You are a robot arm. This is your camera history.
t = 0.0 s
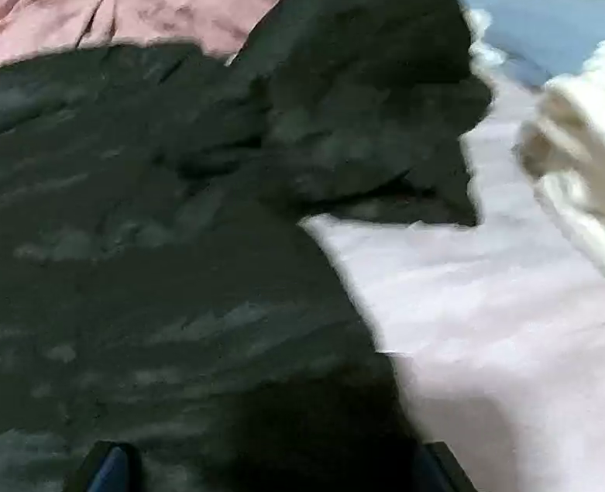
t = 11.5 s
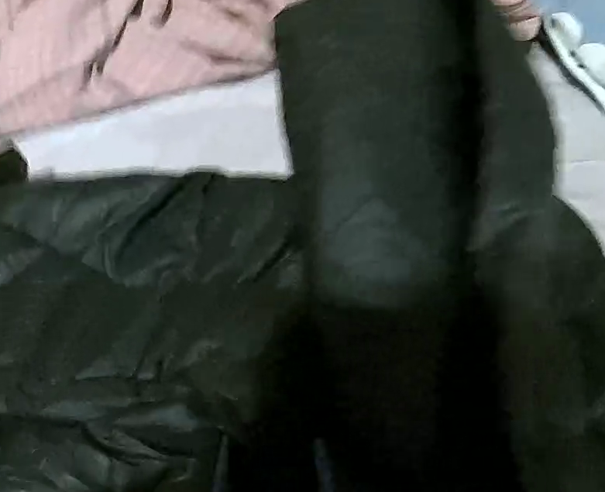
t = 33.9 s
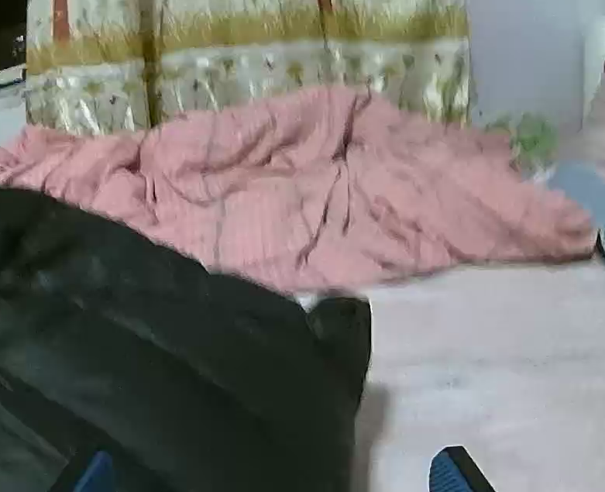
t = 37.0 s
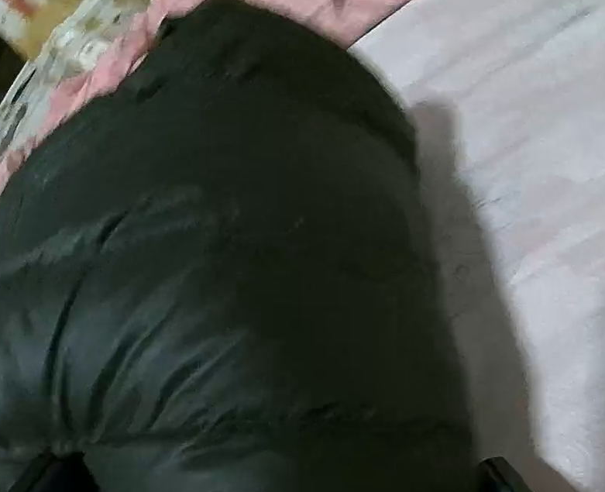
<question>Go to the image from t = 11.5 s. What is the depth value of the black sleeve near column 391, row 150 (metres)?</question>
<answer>0.128</answer>
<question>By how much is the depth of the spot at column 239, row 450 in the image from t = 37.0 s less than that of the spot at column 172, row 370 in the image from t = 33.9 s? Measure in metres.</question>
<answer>0.086</answer>
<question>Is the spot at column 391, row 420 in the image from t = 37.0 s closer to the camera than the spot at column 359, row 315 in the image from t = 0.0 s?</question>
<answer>yep</answer>
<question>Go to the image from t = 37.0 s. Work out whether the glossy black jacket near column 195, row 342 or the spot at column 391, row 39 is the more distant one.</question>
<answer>spot at column 391, row 39</answer>
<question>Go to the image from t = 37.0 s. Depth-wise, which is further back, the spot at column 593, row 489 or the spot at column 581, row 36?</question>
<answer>spot at column 581, row 36</answer>
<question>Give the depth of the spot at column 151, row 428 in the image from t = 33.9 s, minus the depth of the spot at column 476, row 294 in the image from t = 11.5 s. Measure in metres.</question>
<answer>0.031</answer>
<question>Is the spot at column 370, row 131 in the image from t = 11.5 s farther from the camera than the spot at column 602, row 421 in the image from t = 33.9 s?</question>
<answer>nope</answer>
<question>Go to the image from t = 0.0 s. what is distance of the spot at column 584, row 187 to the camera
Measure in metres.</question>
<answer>0.219</answer>
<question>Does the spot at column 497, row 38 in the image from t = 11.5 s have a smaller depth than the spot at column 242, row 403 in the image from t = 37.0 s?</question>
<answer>nope</answer>
